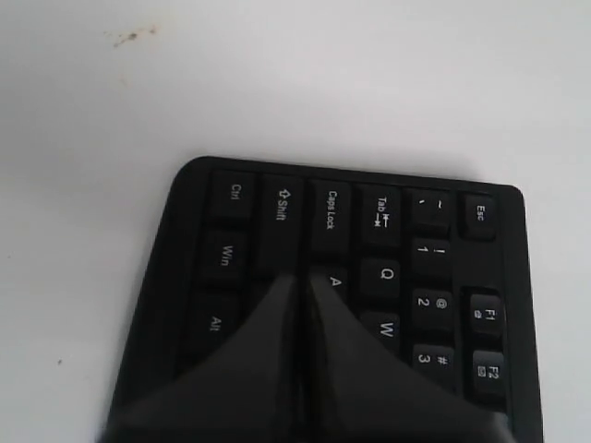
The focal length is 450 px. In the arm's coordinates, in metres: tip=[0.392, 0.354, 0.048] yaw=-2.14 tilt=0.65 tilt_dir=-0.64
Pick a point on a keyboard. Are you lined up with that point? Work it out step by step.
Keyboard: pixel (423, 254)
Spot straight below the gripper: (287, 334)
Error right in the picture ≈ 0.049 m
Error up in the picture ≈ 0.029 m
Picture right, in the arm's axes = (cos(yaw), sin(yaw)) = (cos(-2.14), sin(-2.14)) = (-0.539, -0.842)
Picture up, in the arm's axes = (-sin(yaw), cos(yaw)) = (0.842, -0.539)
Move = error right * picture right + error up * picture up = 0.049 * (-0.539, -0.842) + 0.029 * (0.842, -0.539) = (-0.002, -0.057) m
Goal = tip + move = (0.392, 0.354) + (-0.002, -0.057) = (0.390, 0.297) m
Distance to move = sqrt((-0.002)^2 + (-0.057)^2) = 0.057 m
Lined up (within 0.02 m)? 0.057 >= 0.02, so no
